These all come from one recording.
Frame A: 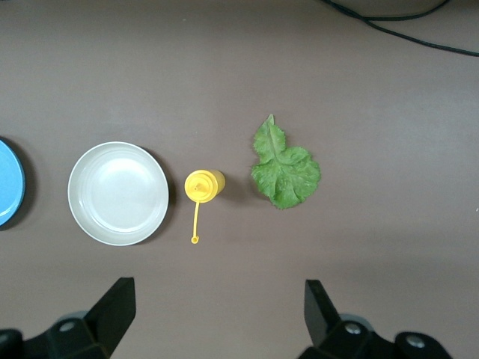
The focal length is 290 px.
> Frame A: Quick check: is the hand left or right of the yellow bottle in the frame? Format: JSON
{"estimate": "right"}
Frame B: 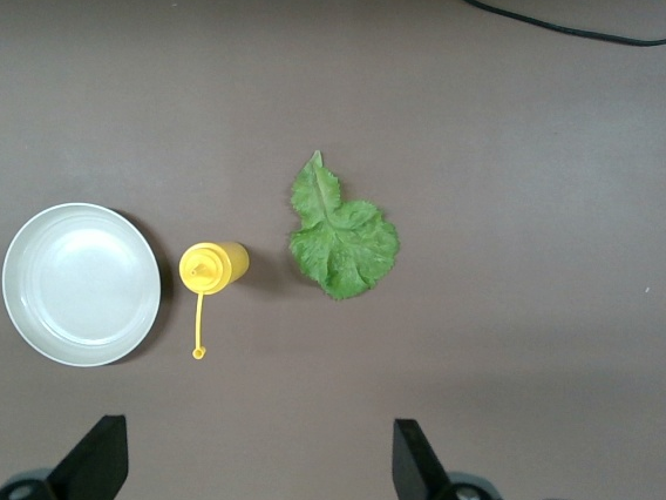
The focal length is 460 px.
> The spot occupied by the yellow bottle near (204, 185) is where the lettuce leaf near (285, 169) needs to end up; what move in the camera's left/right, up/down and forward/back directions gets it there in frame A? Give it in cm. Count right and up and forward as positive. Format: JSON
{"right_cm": -13.2, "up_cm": -2.7, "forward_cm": -13.0}
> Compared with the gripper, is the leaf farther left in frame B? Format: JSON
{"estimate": false}
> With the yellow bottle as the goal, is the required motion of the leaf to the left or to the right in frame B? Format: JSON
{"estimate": "left"}
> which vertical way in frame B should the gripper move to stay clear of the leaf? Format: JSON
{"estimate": "down"}
